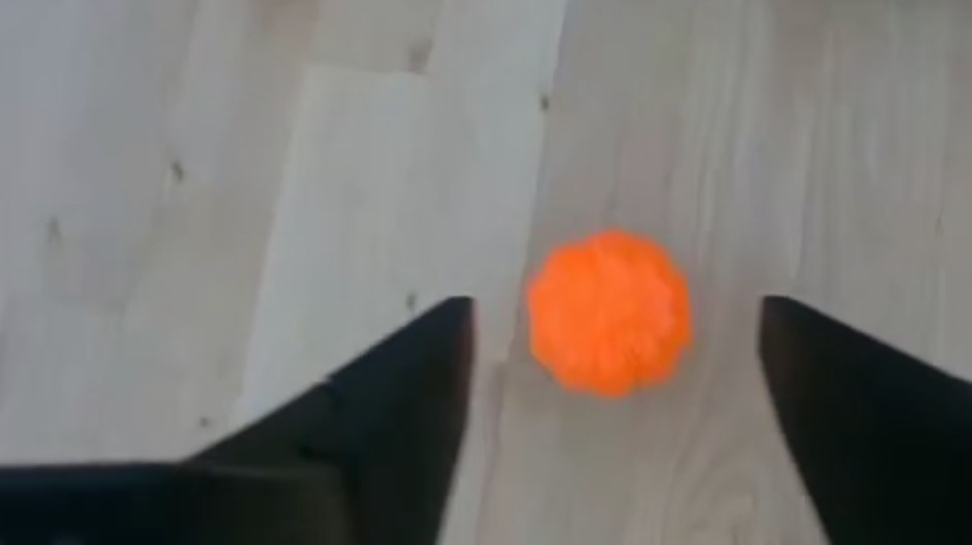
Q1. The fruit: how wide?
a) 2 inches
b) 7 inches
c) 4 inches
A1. a)

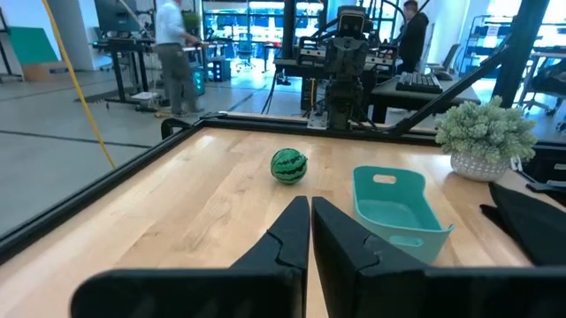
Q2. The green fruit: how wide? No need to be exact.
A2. 2 inches.

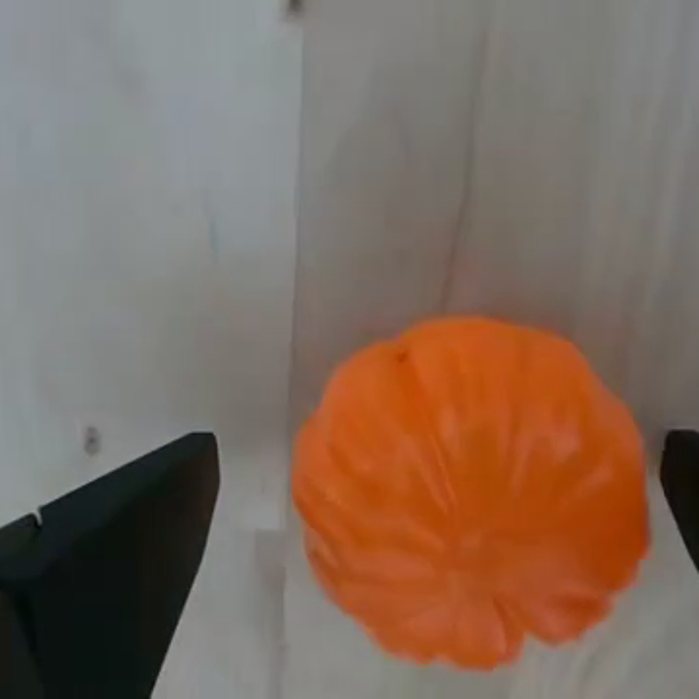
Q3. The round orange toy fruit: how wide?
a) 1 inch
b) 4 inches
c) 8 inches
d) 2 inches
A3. d)

